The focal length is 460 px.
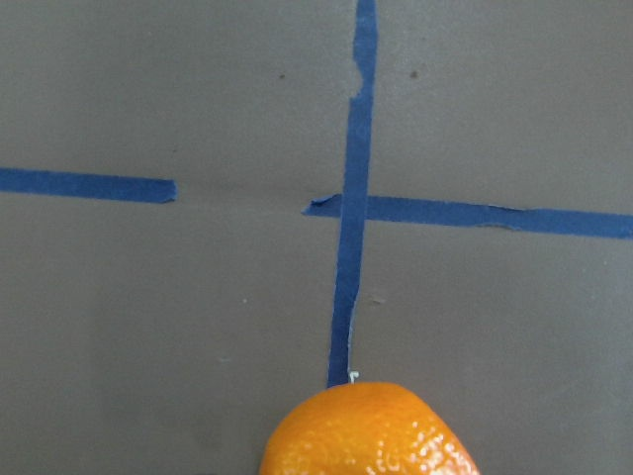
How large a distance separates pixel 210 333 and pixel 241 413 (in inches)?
1.30

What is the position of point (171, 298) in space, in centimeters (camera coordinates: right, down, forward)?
(-5.8, 2.5, 18.3)

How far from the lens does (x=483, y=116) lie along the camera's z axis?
190mm

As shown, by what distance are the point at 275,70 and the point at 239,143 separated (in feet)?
0.114

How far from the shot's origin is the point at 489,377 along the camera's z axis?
179 mm

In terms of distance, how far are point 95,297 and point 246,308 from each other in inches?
2.39

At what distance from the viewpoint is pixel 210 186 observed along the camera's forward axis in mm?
187

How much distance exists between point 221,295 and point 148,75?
9.7 cm

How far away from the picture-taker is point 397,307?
0.182m

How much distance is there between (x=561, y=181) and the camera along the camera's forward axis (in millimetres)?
188

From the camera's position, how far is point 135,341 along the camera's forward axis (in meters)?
0.181

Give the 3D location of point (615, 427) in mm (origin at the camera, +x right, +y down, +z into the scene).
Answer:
(116, 75, 178)

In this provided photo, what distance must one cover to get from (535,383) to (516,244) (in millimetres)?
55

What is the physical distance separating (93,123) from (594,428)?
0.773ft

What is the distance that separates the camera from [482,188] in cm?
18.7

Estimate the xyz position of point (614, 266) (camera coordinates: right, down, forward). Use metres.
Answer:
(0.120, 0.012, 0.184)

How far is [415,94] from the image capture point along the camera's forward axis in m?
0.191

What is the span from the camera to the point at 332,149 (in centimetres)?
18.9
